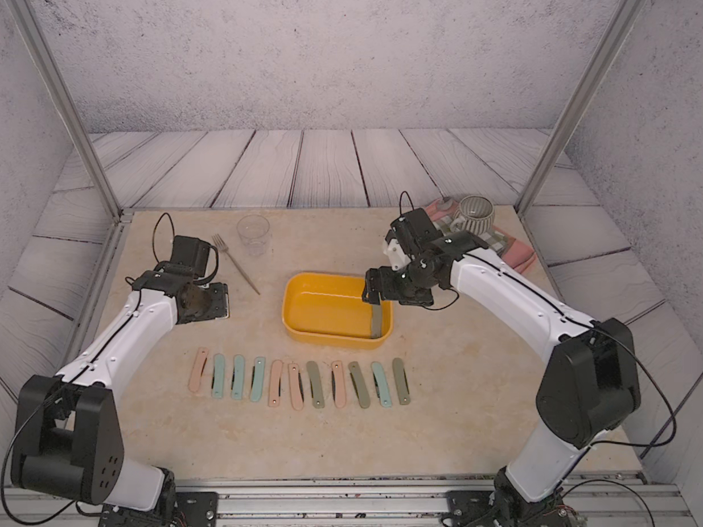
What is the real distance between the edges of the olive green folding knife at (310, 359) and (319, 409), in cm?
10.3
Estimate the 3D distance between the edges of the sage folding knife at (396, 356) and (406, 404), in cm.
10.2
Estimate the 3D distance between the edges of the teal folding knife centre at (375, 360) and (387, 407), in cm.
9.5
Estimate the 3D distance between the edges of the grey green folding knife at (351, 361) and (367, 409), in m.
0.101
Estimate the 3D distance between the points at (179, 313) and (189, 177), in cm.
64.2
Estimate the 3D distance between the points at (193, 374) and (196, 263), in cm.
32.6
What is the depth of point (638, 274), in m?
0.854
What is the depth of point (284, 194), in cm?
124.3
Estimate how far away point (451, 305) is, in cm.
73.3
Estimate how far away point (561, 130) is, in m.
1.047
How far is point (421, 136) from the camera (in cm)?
109.7
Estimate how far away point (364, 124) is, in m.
1.071
